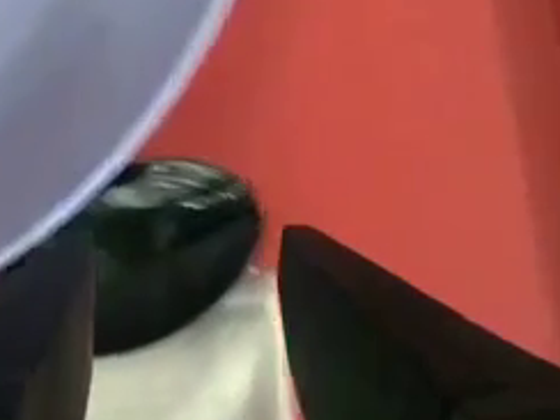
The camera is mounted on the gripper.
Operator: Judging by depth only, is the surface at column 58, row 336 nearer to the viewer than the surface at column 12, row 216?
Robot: yes
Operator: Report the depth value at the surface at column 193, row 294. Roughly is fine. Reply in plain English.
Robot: The estimated depth of the surface at column 193, row 294 from the camera is 17 cm.
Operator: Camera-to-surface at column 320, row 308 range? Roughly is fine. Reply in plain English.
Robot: The surface at column 320, row 308 sits 9 cm from the camera.
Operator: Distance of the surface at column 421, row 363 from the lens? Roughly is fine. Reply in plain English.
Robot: Measured from the camera, the surface at column 421, row 363 is 7 cm away.
